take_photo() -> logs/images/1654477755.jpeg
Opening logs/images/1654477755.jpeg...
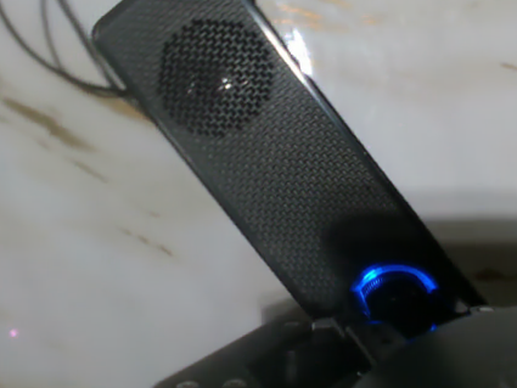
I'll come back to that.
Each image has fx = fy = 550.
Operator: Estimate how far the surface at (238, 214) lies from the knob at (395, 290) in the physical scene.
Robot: roughly 7.2 cm
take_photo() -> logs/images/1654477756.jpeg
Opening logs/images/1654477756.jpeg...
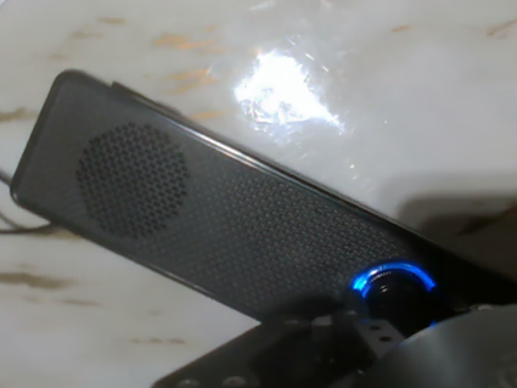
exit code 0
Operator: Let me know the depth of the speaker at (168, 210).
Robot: I'd estimate 23.3 cm.
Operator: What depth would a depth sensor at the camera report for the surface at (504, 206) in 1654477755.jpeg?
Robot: Maybe 25.8 cm.
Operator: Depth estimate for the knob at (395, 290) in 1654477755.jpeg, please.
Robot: I'd say 21.4 cm.
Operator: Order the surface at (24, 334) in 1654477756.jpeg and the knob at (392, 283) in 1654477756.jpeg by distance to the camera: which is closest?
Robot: That's the knob at (392, 283) in 1654477756.jpeg.
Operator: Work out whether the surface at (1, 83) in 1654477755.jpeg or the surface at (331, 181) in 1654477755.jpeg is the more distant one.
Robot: The surface at (1, 83) in 1654477755.jpeg, by depth.
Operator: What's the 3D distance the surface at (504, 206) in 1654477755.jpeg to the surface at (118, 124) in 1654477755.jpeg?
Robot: About 19.4 cm apart.
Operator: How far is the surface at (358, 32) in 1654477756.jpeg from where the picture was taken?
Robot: Roughly 25.8 cm.
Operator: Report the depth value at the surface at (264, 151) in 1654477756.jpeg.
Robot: Roughly 27.1 cm.
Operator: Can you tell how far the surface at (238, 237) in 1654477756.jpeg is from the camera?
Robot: It's about 23.0 cm away.
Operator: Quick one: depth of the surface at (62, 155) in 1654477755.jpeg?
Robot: Maybe 28.6 cm.
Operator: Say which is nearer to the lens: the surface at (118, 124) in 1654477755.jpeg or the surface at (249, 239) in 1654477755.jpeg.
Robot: The surface at (249, 239) in 1654477755.jpeg is the nearer one.
